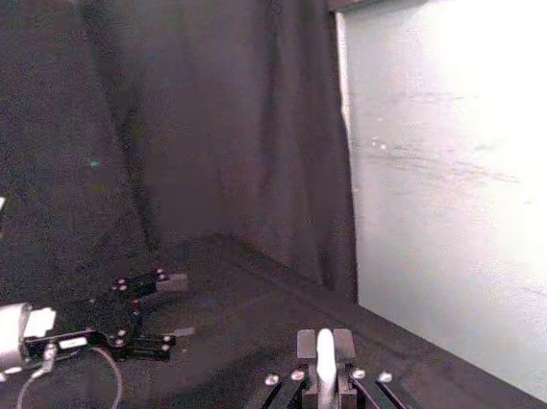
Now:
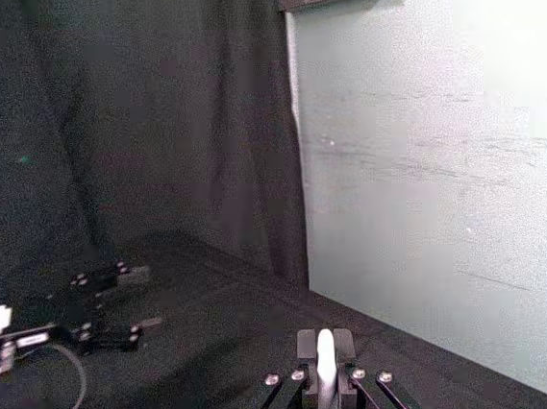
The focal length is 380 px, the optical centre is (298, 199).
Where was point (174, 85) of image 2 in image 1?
[224, 90]
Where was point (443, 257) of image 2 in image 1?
[504, 272]
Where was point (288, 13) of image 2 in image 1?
[338, 13]
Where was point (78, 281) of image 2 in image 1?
[119, 287]
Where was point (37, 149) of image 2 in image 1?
[98, 154]
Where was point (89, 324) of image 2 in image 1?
[125, 330]
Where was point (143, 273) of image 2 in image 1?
[179, 281]
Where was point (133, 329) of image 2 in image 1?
[165, 338]
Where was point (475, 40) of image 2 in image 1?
[545, 31]
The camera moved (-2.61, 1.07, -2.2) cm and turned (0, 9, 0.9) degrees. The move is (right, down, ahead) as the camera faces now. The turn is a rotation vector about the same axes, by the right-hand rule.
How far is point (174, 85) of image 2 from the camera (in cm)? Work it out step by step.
Match in image 1: (224, 90)
Lens distortion: small
Without the rotation = (224, 90) rotated by (0, -9, -0.9) degrees = (158, 87)
Shift in x = 158 - 174 = -16 px
Pixels from centre = 158 - 298 = -140 px
Depth = (focal length * move right - pixels from centre * move ahead) / shift = (380 * (-2.61) - (-140) * (-2.2)) / (-16) = (-991.8 - 308) / (-16) = -1299.8 / (-16) = 81.2 cm
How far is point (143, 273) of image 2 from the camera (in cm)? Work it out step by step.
Match in image 1: (179, 281)
Lens distortion: small
Without the rotation = (179, 281) rotated by (0, -9, -0.9) degrees = (111, 289)
Shift in x = 111 - 143 = -32 px
Pixels from centre = 111 - 298 = -187 px
Depth = (focal length * move right - pixels from centre * move ahead) / shift = (380 * (-2.61) - (-187) * (-2.2)) / (-32) = (-991.8 - 411.4) / (-32) = -1403.2 / (-32) = 43.9 cm
